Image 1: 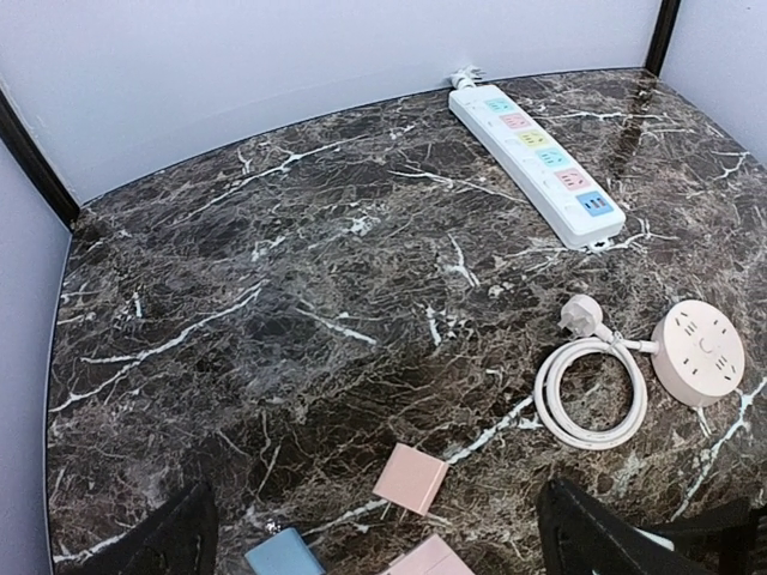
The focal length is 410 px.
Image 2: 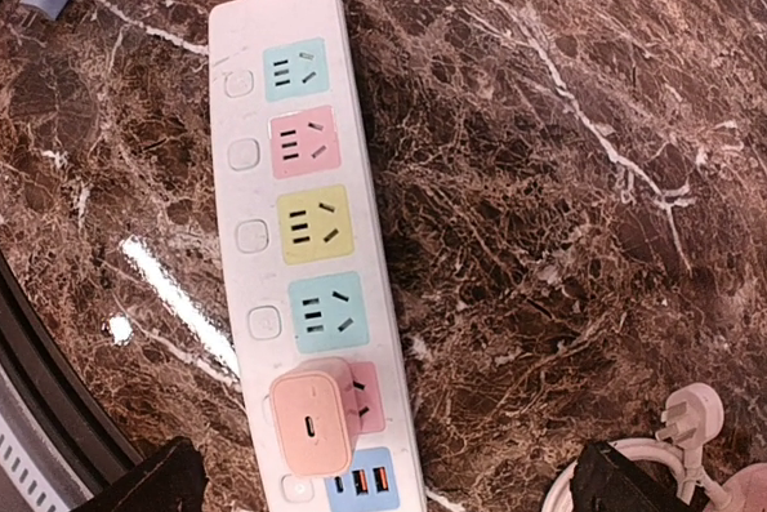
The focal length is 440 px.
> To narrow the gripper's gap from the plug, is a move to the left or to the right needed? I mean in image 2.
right
